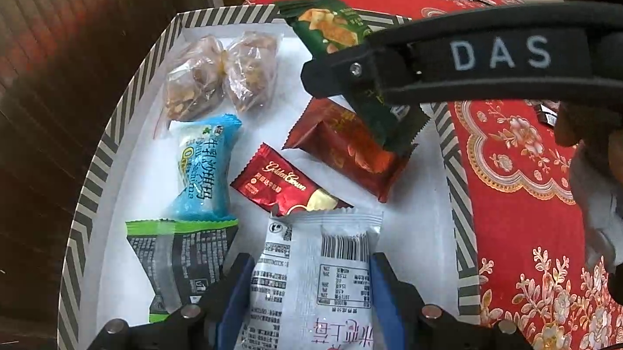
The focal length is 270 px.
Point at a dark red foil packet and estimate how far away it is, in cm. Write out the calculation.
Pixel: (329, 132)
Edges: (298, 119), (399, 174)
Span in the image = sqrt((399 - 298)**2 + (174 - 119)**2) = 115 px
Real span ~ 6.8 cm
Distance = focal length * real span / span in the image = 270 * 6.8 / 115 = 16.0 cm
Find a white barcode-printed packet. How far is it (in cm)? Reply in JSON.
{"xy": [307, 327], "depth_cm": 9.4}
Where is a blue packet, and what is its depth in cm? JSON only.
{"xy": [207, 140], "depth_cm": 14.6}
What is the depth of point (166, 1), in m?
0.359
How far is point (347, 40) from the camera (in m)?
0.113
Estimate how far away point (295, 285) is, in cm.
10.1
